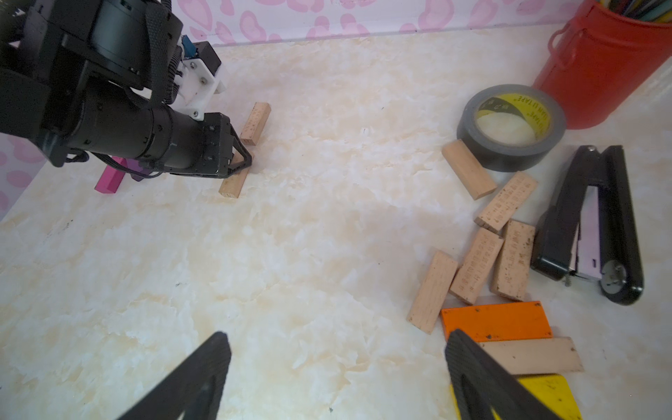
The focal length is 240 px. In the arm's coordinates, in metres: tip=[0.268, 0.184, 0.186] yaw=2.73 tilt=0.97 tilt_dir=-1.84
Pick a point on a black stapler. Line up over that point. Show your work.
Black stapler: pixel (595, 225)
Where the gripper would land: (367, 346)
Error right in the image ≈ 0.229 m
Error up in the image ≈ 0.100 m
Image right, in the arm's axes = (cos(yaw), sin(yaw)) = (cos(2.73), sin(2.73)) = (-0.916, 0.400)
Image up, in the arm's axes = (-sin(yaw), cos(yaw)) = (-0.400, -0.916)
Move = error right · image right + error up · image up = 0.229 · (-0.916, 0.400) + 0.100 · (-0.400, -0.916) = (-0.250, 0.000) m
Goal = tip + move = (0.268, 0.184) + (-0.250, 0.000) = (0.018, 0.184) m
Distance to move = √((-0.250)² + 0.000²) = 0.250 m
Lined up before moving (within 0.02 m)? 0.250 ≥ 0.02, so no
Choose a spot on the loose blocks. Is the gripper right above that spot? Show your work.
Loose blocks: pixel (476, 265)
Where the gripper would land: (367, 346)
Error right in the image ≈ 0.118 m
Error up in the image ≈ 0.072 m
Image right, in the arm's axes = (cos(yaw), sin(yaw)) = (cos(2.73), sin(2.73)) = (-0.916, 0.400)
Image up, in the arm's axes = (-sin(yaw), cos(yaw)) = (-0.400, -0.916)
Move = error right · image right + error up · image up = 0.118 · (-0.916, 0.400) + 0.072 · (-0.400, -0.916) = (-0.137, -0.019) m
Goal = tip + move = (0.268, 0.184) + (-0.137, -0.019) = (0.131, 0.165) m
Distance to move = √((-0.137)² + (-0.019)²) = 0.138 m
Lined up (within 0.02 m)? 0.138 ≥ 0.02, so no
